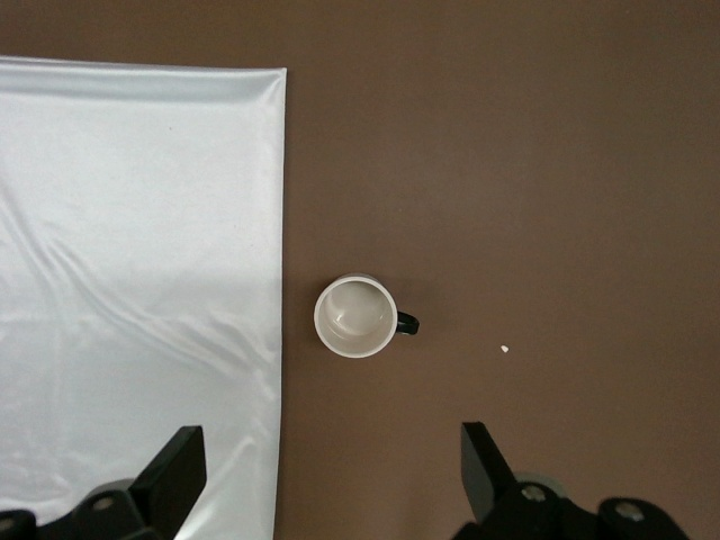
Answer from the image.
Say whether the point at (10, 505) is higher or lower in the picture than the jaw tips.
Lower
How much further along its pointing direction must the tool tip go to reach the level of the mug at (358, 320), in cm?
Approx. 41.1cm
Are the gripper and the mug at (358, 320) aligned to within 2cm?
No
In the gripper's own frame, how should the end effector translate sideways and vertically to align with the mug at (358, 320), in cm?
0.9cm to the right / 5.2cm down
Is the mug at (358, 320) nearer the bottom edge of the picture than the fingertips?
No
